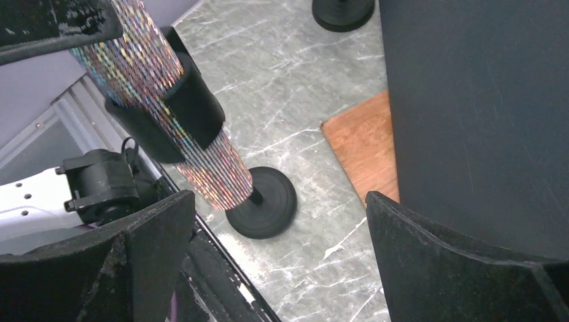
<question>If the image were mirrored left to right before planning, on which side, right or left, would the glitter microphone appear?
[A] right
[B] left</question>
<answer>[A] right</answer>
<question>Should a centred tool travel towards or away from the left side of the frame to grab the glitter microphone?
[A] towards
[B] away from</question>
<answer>[A] towards</answer>
